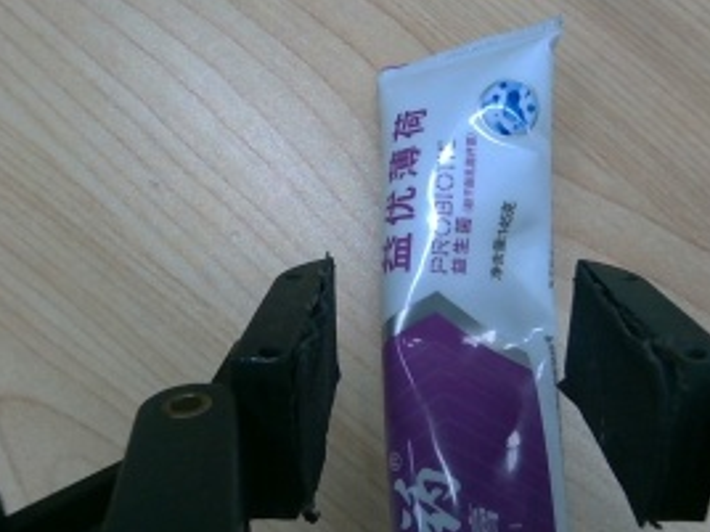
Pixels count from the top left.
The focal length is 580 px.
- farther from camera: the wooden table at x=41, y=149 or point x=358, y=530?
- the wooden table at x=41, y=149
- Can you estimate how far point x=491, y=355 is from the wooden table at x=41, y=149? A rough figure will do.
- 0.12 metres
- Estimate how far point x=358, y=530 lies from point x=348, y=443 in the physical scene. A rough figure will do.
- 0.02 metres
- Judging from the image, how far is point x=337, y=157 from point x=512, y=483? A rough figure will do.
- 0.08 metres
- What distance separates point x=337, y=157 from the camera? A rough figure will do.
- 0.14 metres
- Compute the depth of point x=491, y=355 in camera coordinates. A rough figure will do.
- 0.11 metres
